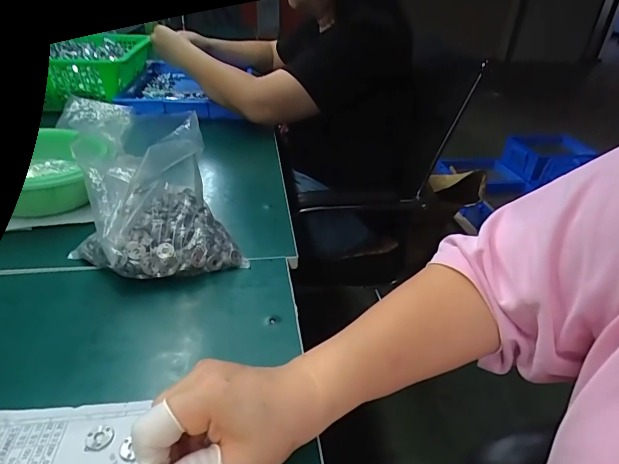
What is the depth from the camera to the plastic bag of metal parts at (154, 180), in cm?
43.3
